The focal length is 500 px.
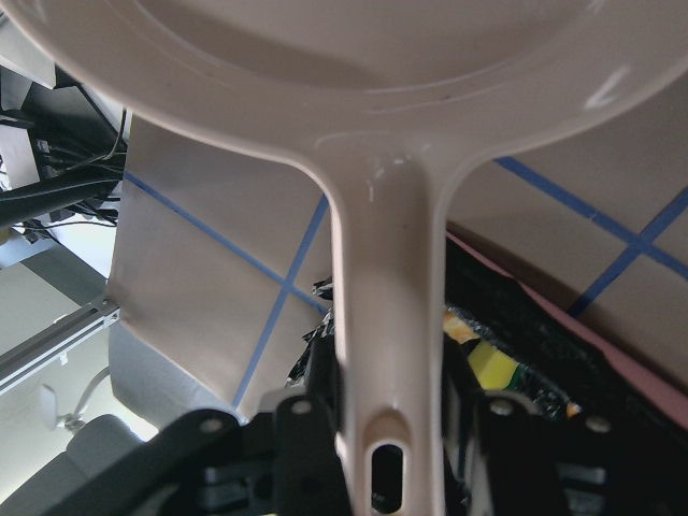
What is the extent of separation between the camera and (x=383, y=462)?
14.9 cm

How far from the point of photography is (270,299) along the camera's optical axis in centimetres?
53.8

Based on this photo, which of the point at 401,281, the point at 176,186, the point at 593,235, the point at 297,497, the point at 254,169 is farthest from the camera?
the point at 176,186

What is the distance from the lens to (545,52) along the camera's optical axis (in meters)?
0.17

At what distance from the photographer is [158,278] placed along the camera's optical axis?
1.994 ft

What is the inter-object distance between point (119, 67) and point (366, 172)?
0.08m

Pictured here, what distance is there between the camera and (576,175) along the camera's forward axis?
14.26 inches

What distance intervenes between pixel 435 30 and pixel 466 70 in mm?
18

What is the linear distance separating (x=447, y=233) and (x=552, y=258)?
85mm

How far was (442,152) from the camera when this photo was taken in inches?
5.95

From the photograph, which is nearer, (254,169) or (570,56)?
(570,56)

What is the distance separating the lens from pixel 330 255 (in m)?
0.48

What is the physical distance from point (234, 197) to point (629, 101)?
0.41m

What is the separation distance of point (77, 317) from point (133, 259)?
202 millimetres

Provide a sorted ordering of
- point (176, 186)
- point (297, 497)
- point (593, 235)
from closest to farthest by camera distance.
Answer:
point (297, 497), point (593, 235), point (176, 186)

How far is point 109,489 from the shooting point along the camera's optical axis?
0.09 m

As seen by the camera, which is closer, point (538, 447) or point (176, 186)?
point (538, 447)

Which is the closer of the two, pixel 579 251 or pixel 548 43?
pixel 548 43

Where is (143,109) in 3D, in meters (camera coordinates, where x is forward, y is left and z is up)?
(0.140, 0.058, 0.042)

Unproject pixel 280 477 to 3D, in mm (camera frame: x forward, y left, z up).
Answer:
(87, 12, -39)

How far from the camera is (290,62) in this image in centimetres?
18.3

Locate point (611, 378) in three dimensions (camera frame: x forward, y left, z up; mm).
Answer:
(359, -190, -88)

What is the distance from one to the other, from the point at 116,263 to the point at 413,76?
1.826 ft
